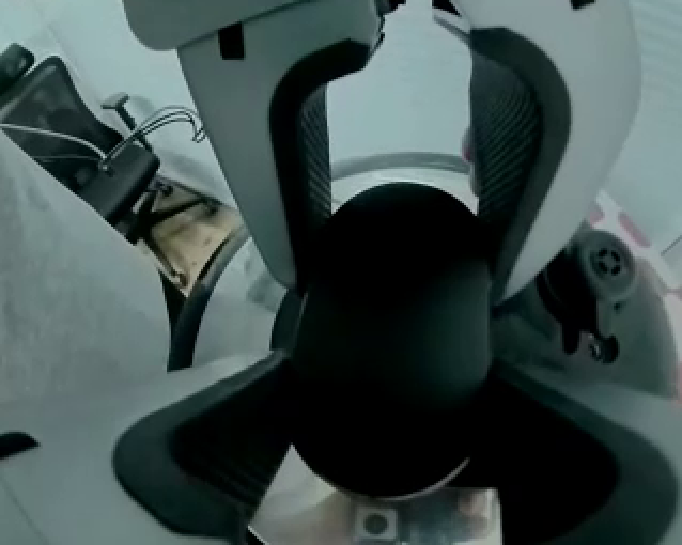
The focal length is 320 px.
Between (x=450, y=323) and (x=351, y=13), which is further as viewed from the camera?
(x=450, y=323)

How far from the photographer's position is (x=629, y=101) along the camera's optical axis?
62 mm

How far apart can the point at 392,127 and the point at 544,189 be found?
20.33 inches

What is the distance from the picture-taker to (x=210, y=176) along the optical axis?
4.301ft

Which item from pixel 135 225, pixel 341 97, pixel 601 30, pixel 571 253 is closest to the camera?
pixel 601 30

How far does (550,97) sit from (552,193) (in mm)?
31

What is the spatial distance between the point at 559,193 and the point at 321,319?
3.30 inches

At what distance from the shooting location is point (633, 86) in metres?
0.059

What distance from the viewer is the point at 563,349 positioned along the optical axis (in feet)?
0.375

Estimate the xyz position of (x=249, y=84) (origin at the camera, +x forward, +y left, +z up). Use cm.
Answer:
(7.9, 2.7, 5.1)

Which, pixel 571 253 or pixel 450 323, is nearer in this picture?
pixel 450 323

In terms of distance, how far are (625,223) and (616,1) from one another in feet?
1.430

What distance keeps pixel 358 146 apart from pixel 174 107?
73.1cm

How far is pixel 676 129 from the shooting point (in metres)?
0.279

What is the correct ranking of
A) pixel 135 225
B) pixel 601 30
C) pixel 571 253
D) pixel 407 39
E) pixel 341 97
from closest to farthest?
1. pixel 601 30
2. pixel 571 253
3. pixel 407 39
4. pixel 341 97
5. pixel 135 225

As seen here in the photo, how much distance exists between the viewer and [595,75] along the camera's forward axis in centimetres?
6.0

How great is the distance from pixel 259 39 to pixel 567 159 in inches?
3.73

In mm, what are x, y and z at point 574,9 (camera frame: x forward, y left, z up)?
(50, -57, 63)

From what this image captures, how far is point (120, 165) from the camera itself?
1.133 metres

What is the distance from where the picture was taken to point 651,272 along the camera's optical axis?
0.309 m

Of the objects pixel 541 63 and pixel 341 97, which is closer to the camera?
pixel 541 63

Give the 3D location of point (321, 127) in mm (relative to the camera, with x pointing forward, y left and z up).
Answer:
(106, 8, 51)

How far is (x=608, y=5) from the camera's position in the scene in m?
0.047
